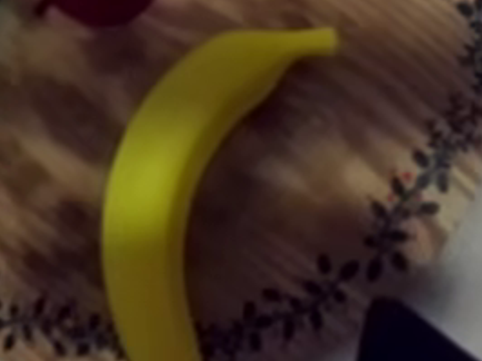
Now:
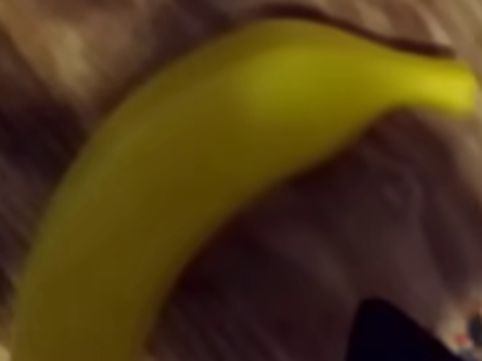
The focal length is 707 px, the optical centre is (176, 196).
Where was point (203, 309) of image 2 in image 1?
[223, 226]
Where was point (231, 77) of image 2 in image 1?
[194, 54]
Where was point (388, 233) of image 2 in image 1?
[322, 144]
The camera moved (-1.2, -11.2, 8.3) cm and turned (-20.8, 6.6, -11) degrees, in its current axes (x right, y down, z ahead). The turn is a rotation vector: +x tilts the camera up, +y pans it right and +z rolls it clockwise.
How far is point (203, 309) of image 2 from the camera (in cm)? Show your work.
Match in image 1: (223, 226)
Lens distortion: small
With the camera's turn undone = (223, 226) rotated by (20.8, -6.6, 11) degrees = (160, -36)
Disparity in y = -36 - 309 = -345 px
Pixels from centre = -36 - 196 = -232 px
Depth = (focal length × move down - pixels from centre × move ahead) / disparity = (707 × (-11.2) - (-232) × 8.3) / (-345) = (-7918.4 - (-1925.6)) / (-345) = -5992.8 / (-345) = 17.4 cm
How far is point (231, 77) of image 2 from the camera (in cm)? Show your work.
Match in image 1: (194, 54)
Lens distortion: small
With the camera's turn undone = (194, 54) rotated by (20.8, -6.6, 11) degrees = (167, -248)
Disparity in y = -248 - 77 = -325 px
Pixels from centre = -248 - 196 = -444 px
Depth = (focal length × move down - pixels from centre × move ahead) / disparity = (707 × (-11.2) - (-444) × 8.3) / (-325) = (-7918.4 - (-3685.2)) / (-325) = -4233.2 / (-325) = 13.0 cm
